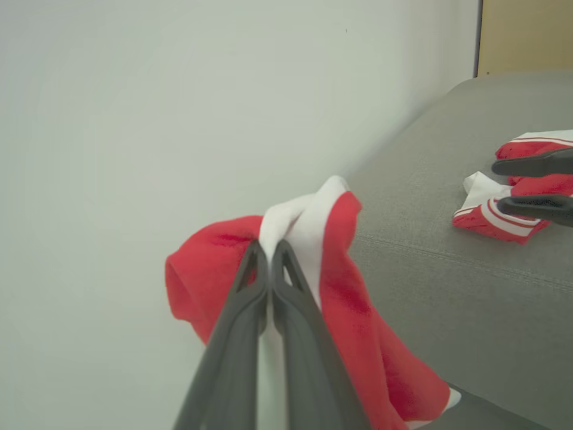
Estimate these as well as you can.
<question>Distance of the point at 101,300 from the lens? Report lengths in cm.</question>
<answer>36.6 cm.</answer>
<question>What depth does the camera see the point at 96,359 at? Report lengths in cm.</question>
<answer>37.1 cm.</answer>
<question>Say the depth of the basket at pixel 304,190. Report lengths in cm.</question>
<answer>No basket in view, so I can't say.</answer>
